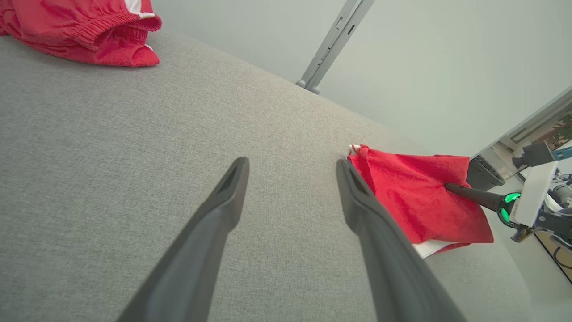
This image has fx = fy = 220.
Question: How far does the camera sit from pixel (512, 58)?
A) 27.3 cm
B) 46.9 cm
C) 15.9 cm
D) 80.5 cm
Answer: D

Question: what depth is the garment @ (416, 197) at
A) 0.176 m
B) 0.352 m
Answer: B

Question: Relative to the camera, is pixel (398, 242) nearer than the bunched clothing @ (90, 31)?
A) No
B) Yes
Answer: B

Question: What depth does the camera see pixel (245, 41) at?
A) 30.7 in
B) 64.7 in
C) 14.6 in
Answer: A

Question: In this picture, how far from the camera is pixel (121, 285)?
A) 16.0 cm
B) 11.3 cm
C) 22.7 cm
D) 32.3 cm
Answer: A

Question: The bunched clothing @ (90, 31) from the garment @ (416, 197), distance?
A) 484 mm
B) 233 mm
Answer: A

